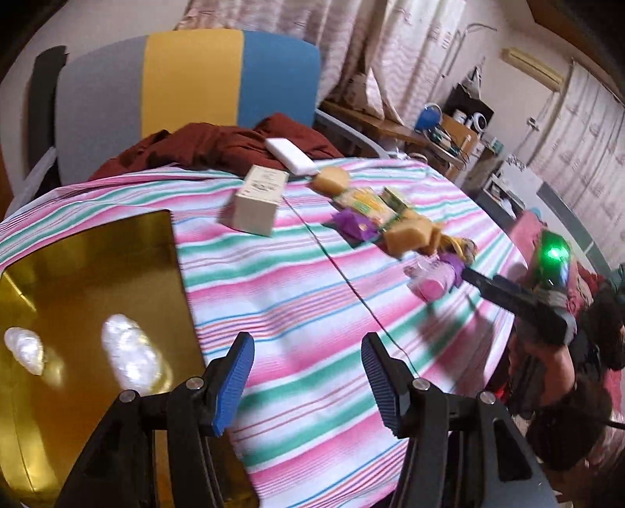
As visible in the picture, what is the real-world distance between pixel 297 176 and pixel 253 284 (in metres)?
0.252

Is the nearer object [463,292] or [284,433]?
[284,433]

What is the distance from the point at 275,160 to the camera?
1.312 feet

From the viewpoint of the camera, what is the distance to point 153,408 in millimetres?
57

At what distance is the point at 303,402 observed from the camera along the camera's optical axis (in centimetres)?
17.3

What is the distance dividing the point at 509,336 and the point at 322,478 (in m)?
0.398

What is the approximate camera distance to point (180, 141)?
0.362 m

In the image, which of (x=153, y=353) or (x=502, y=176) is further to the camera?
(x=502, y=176)

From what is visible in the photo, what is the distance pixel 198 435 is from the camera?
47 millimetres

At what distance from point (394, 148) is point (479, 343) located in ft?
3.723

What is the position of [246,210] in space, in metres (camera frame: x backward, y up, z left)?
(-0.272, 0.051, 0.077)

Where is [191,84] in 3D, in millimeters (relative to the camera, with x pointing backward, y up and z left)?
(-621, 620, 424)

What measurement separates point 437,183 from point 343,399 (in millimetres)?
738

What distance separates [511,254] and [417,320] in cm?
56.1

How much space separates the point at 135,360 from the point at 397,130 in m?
1.345

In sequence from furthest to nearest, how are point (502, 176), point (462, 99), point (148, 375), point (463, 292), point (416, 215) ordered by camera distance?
point (502, 176)
point (462, 99)
point (416, 215)
point (463, 292)
point (148, 375)

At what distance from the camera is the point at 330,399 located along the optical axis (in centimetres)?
17.9

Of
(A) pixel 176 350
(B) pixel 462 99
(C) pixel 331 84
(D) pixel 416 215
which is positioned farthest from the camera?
(B) pixel 462 99

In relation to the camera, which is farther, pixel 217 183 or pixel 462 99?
pixel 462 99

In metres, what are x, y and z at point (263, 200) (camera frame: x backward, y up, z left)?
(-0.265, 0.061, 0.056)

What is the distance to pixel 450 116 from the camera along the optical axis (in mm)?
1869

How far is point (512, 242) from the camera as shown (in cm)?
63.0

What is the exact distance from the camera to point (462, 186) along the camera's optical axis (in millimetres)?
2178
